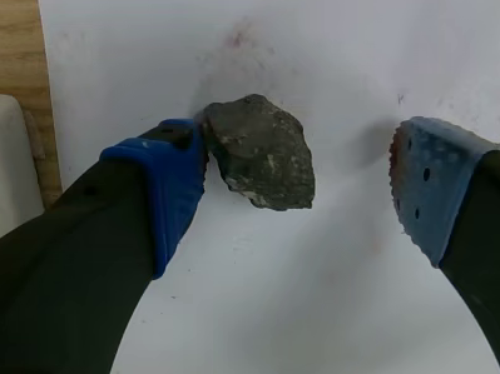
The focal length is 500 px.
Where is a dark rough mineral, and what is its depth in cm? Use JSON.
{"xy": [255, 139], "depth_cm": 10.6}
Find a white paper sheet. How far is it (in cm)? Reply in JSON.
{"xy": [296, 320], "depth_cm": 14.3}
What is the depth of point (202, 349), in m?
0.145
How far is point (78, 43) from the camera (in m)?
0.108
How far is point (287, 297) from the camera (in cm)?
13.9
